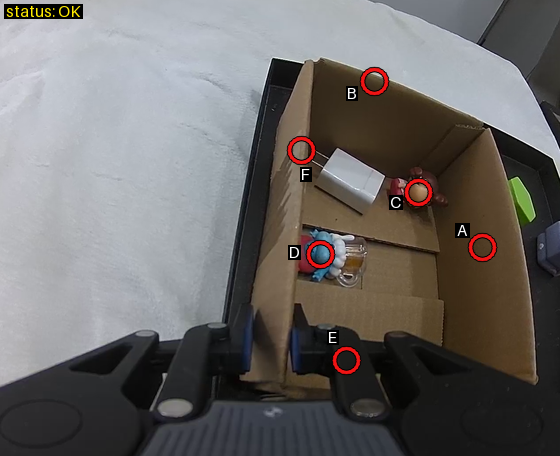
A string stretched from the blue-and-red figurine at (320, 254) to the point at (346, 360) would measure 14.2 centimetres.
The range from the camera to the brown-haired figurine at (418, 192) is 25.2 centimetres.
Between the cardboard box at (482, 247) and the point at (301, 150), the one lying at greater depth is the cardboard box at (482, 247).
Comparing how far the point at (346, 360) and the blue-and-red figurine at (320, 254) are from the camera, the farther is the blue-and-red figurine at (320, 254).
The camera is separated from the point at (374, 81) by 20.6 centimetres.
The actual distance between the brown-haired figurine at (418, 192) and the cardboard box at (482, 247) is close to 7.2 centimetres.
